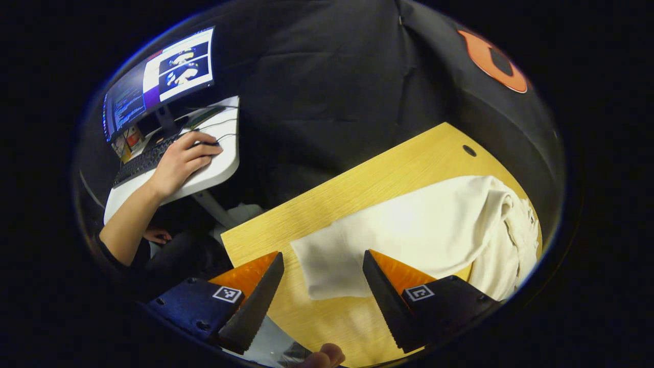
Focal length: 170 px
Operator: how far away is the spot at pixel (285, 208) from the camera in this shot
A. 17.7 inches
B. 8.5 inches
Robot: B
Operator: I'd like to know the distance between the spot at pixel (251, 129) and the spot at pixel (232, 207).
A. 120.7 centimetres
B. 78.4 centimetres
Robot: B
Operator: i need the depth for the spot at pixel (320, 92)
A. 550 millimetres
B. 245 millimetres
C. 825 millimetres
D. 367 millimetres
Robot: A
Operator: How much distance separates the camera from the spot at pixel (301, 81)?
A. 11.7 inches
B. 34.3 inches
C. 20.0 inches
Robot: C
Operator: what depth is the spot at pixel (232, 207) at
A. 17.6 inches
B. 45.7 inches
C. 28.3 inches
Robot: B
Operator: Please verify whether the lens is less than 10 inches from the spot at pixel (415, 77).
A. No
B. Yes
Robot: A
